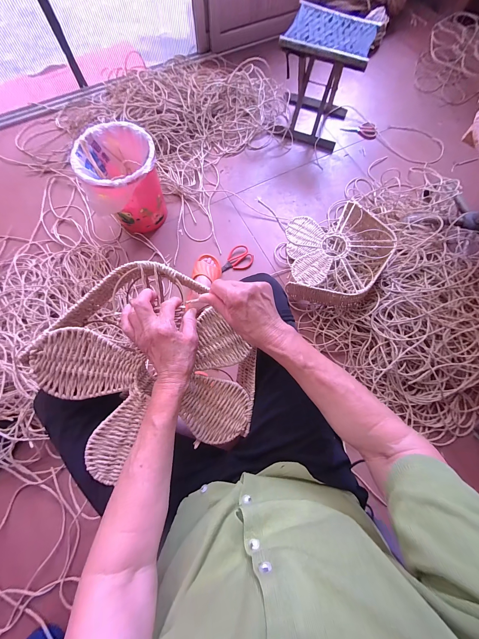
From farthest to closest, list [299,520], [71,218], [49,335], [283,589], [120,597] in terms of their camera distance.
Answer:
1. [71,218]
2. [49,335]
3. [299,520]
4. [120,597]
5. [283,589]

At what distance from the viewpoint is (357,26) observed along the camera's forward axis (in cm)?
83.8

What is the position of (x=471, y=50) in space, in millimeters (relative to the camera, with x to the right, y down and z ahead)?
(987, -1144, 1026)

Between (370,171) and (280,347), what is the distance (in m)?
1.088

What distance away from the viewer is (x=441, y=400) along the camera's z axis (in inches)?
29.49

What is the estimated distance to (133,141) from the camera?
75.9cm

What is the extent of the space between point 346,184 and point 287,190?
0.811 ft

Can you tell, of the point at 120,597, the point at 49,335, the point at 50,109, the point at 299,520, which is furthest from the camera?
the point at 50,109

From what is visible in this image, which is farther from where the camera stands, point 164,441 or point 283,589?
point 164,441

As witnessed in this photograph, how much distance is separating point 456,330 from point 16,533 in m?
1.377

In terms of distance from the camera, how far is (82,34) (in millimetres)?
1425

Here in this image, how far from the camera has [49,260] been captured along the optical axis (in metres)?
0.874

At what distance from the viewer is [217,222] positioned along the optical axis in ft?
3.153

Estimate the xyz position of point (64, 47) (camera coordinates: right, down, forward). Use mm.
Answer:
(-696, -1084, 960)

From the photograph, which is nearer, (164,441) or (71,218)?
(164,441)

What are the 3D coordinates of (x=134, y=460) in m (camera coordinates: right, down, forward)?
(-0.132, 0.176, 0.303)

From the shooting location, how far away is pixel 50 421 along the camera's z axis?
0.393 m

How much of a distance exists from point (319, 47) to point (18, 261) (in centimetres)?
125.0

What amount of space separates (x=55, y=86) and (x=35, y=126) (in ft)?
0.887

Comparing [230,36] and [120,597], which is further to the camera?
[230,36]

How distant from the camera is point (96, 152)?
2.537ft

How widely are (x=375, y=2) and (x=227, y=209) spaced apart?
1217 mm

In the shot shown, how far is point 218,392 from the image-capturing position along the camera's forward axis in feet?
1.404
